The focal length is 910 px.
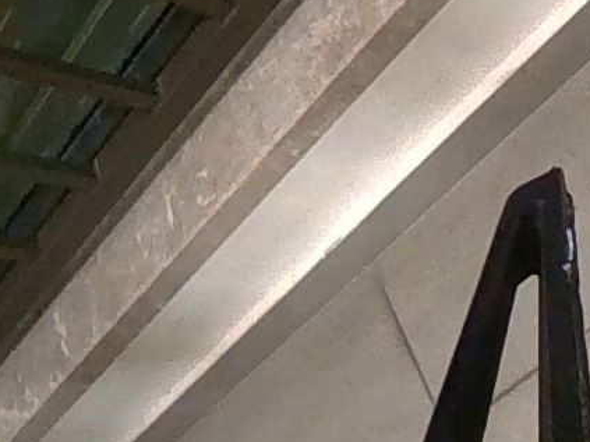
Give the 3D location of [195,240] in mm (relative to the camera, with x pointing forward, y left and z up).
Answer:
(978, 94, -19)

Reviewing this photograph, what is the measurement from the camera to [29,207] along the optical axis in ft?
3.531

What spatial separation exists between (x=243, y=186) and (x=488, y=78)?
0.910 feet

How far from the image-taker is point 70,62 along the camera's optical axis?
0.906 meters

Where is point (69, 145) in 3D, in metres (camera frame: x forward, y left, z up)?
(1.003, 0.220, 0.077)

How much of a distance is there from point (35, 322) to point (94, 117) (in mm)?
322

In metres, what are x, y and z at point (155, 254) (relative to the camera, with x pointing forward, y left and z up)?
(1.015, 0.138, -0.035)

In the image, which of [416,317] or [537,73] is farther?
[416,317]

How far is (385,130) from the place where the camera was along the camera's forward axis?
0.961 metres

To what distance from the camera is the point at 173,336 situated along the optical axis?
1.186 meters

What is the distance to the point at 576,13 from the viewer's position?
0.878m

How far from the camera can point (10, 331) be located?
1.182 meters

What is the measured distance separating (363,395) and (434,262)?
7.94 inches

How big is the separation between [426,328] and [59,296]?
0.431 meters

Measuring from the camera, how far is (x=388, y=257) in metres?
1.140

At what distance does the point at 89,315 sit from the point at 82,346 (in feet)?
0.125

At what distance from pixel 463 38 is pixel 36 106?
41.5cm

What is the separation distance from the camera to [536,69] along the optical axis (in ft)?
3.069

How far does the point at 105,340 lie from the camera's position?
1.092 m
